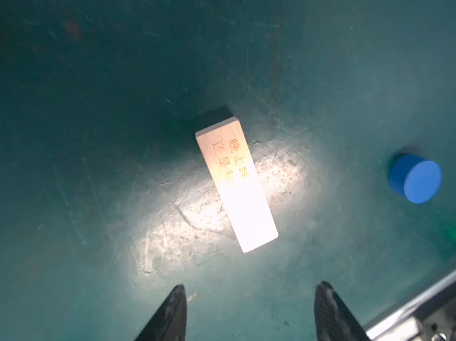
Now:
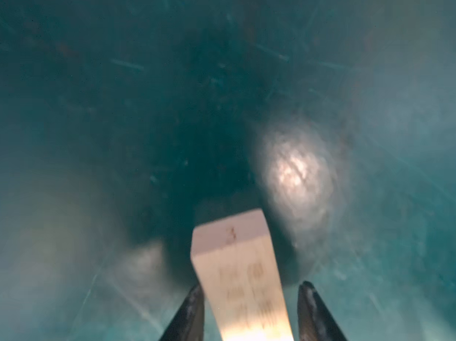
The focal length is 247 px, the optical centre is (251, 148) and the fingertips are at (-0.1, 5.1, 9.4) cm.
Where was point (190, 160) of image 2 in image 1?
[189, 87]
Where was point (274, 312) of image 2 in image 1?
[249, 175]
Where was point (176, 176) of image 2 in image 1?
[181, 98]
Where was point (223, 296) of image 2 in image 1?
[217, 160]
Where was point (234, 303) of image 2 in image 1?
[224, 168]
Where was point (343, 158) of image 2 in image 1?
[277, 80]
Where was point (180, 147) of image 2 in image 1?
[182, 79]
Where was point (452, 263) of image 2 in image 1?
[365, 150]
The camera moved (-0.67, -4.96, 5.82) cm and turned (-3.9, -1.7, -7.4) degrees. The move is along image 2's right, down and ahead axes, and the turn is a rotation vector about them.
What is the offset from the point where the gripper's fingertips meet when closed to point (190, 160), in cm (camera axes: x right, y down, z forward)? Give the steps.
In image 1: (189, 87)
Lens distortion: small
With the camera's turn undone = (189, 87) rotated by (3.9, 1.7, 7.4) degrees = (205, 62)
Parallax in y = 62 - 160 = -98 px
Pixels from centre = 62 - 148 = -86 px
Depth = (focal length × move down - pixels from centre × move ahead) / parallax = (247 × (-4.96) - (-86) × 5.82) / (-98) = (-1225.12 - (-500.52)) / (-98) = -724.6 / (-98) = 7.4 cm
Right of the camera = (x - centre x) × depth / focal length = (190 - 251) × 7.4 / 247 = -1.8 cm
Down from the camera = (y - centre y) × depth / focal length = (160 - 148) × 7.4 / 247 = 0.4 cm
From the fingertips = (right, down, depth) - fingertips = (-1.8, 0.4, 7.4) - (-0.1, 5.1, 9.4) = (-1.7, -4.7, -2.0) cm
Would the fingertips close on that exact spot? no
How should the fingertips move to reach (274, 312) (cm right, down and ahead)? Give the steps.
In image 1: (249, 175)
Lens distortion: small
With the camera's turn undone = (249, 175) rotated by (3.9, 1.7, 7.4) degrees = (254, 158)
Parallax in y = 158 - 312 = -154 px
Pixels from centre = 158 - 148 = 10 px
Depth = (focal length × move down - pixels from centre × move ahead) / parallax = (247 × (-4.96) - 10 × 5.82) / (-154) = (-1225.12 - 58.2) / (-154) = -1283.32 / (-154) = 8.3 cm
Right of the camera ≈ 0.8 cm
Down from the camera ≈ 5.2 cm
From the fingertips = (right, down, depth) - fingertips = (0.8, 5.2, 8.3) - (-0.1, 5.1, 9.4) = (0.9, 0.1, -1.1) cm
Would the fingertips close on that exact spot? yes
